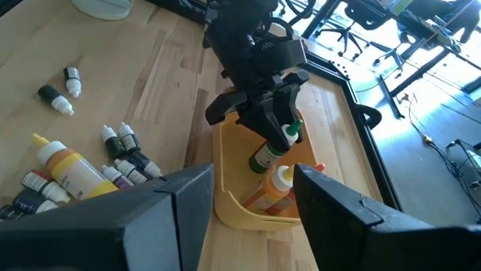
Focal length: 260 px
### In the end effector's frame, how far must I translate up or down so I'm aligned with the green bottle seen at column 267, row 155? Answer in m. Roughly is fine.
down: 0.11 metres

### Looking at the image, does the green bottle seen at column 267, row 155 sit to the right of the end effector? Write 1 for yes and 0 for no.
1

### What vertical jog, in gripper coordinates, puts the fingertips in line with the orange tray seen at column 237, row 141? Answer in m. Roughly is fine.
down: 0.12 metres

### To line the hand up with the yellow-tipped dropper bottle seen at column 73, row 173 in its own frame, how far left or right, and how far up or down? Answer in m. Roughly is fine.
left: 0.18 metres, down: 0.08 metres

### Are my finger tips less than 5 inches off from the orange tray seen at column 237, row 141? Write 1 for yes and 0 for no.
0

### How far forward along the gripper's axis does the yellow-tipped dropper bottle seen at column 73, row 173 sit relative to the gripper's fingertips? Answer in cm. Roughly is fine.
approx. 14 centimetres

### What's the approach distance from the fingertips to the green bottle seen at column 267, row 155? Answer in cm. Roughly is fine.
approx. 25 centimetres

